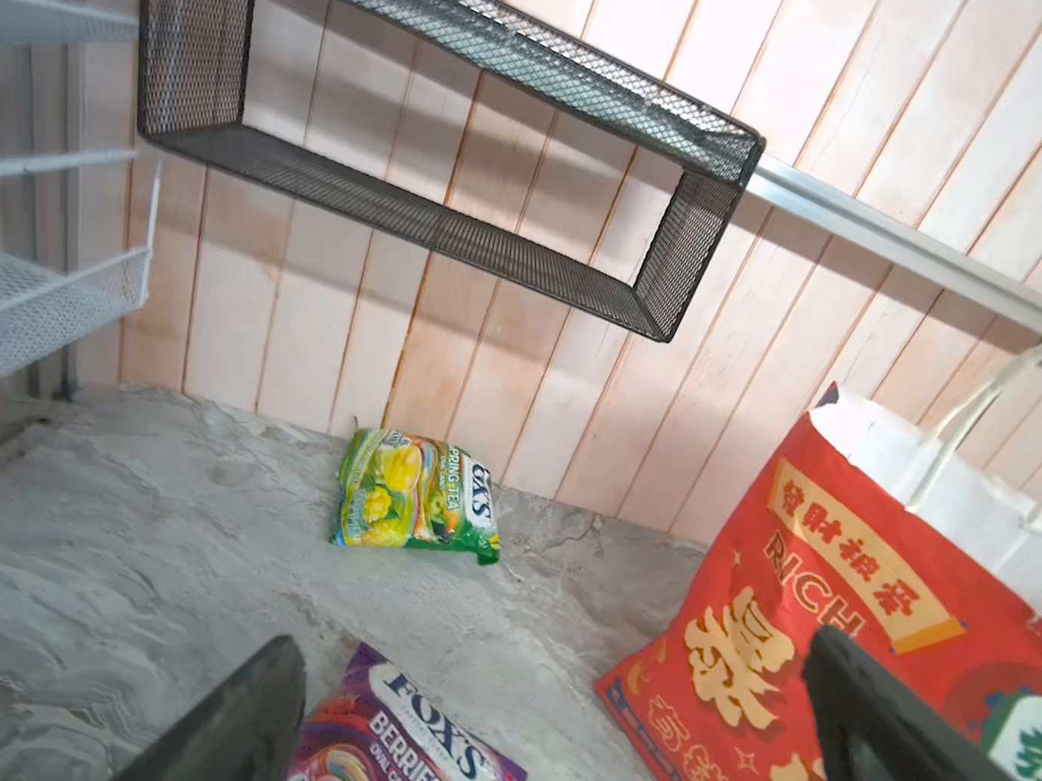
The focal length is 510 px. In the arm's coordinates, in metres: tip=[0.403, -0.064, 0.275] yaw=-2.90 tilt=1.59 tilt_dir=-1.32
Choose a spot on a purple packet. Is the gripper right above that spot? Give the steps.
Purple packet: at (383, 749)
Where the gripper would land: below the image
Offset right in the image ≈ -0.001 m
Offset up in the image ≈ 0.108 m
Image right, in the arm's axes = (cos(yaw), sin(yaw)) = (cos(-2.90), sin(-2.90)) = (-0.971, -0.239)
Image up, in the arm's axes = (-sin(yaw), cos(yaw)) = (0.239, -0.971)
Move = offset right × image right + offset up × image up = -0.001 × (-0.971, -0.239) + 0.108 × (0.239, -0.971) = (0.027, -0.105) m
New position = tip + move = (0.403, -0.064) + (0.027, -0.105) = (0.430, -0.169) m
Length of the move = √(0.027² + (-0.105)²) = 0.108 m
Lined up (within 0.02 m)? 0.108 ≥ 0.02, so no
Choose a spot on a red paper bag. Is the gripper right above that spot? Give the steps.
Red paper bag: at (819, 556)
Where the gripper would land: below the image
Offset right in the image ≈ 0.167 m
Offset up in the image ≈ 0.130 m
Image right, in the arm's axes = (cos(yaw), sin(yaw)) = (cos(-2.90), sin(-2.90)) = (-0.971, -0.239)
Image up, in the arm's axes = (-sin(yaw), cos(yaw)) = (0.239, -0.971)
Move = offset right × image right + offset up × image up = 0.167 × (-0.971, -0.239) + 0.130 × (0.239, -0.971) = (-0.131, -0.166) m
New position = tip + move = (0.403, -0.064) + (-0.131, -0.166) = (0.272, -0.230) m
Length of the move = √((-0.131)² + (-0.166)²) = 0.211 m
Lined up (within 0.02 m)? 0.211 ≥ 0.02, so no
